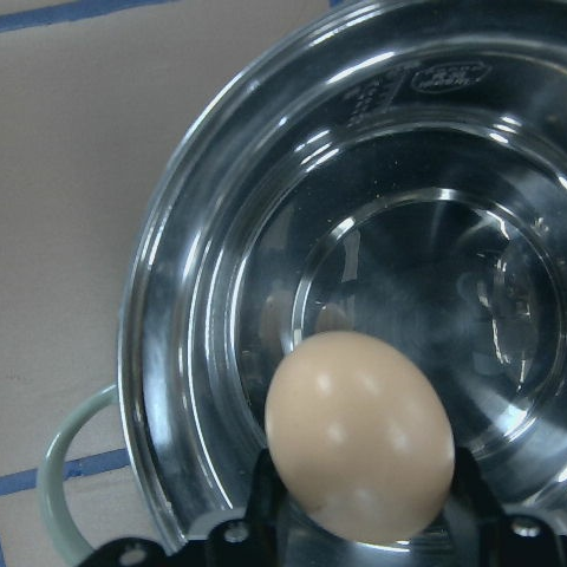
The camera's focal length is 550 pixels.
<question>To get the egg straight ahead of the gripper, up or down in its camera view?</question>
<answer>up</answer>
